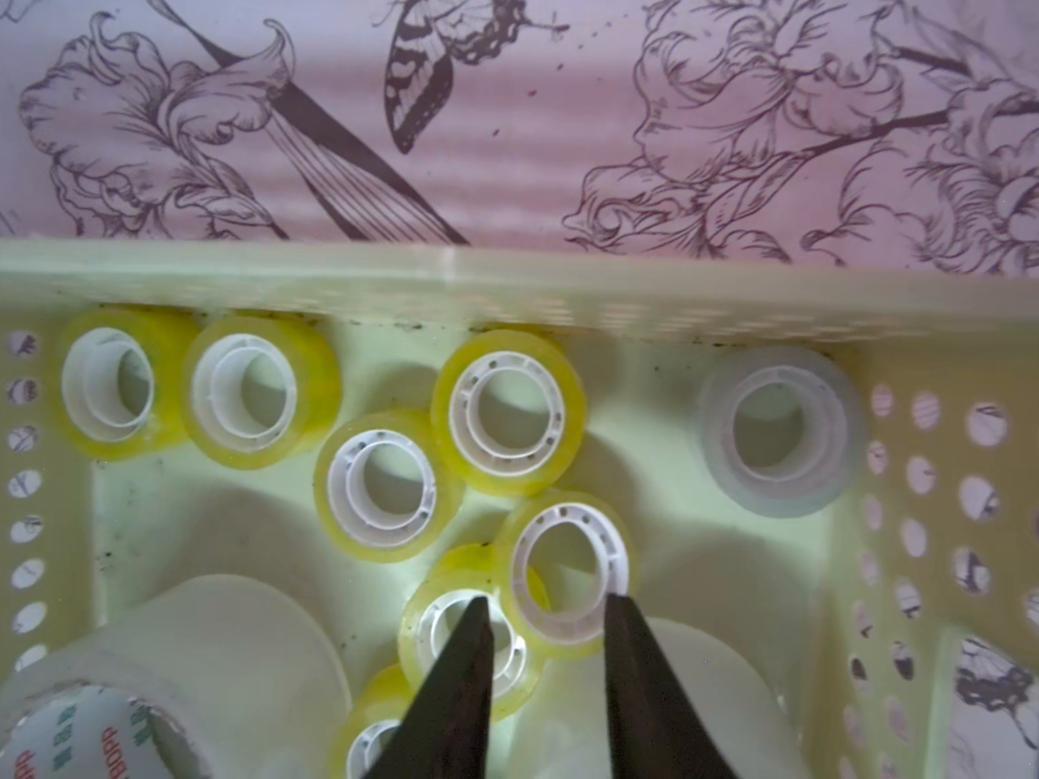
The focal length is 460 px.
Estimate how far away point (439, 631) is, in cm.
15.1
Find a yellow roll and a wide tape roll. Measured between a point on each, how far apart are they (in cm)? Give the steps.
Yellow roll: pixel (111, 338), depth: about 15.7 cm
Wide tape roll: pixel (282, 344), depth: about 15.0 cm
Offset across the image: about 6.4 cm
Depth offset = 15.7 - 15.0 = 0.7 cm
Total distance = sqrt(offset across the image^2 + depth offset^2) = sqrt(6.4^2 + 0.7^2) = 6.4 cm
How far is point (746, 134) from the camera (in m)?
0.148
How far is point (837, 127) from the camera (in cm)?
14.5
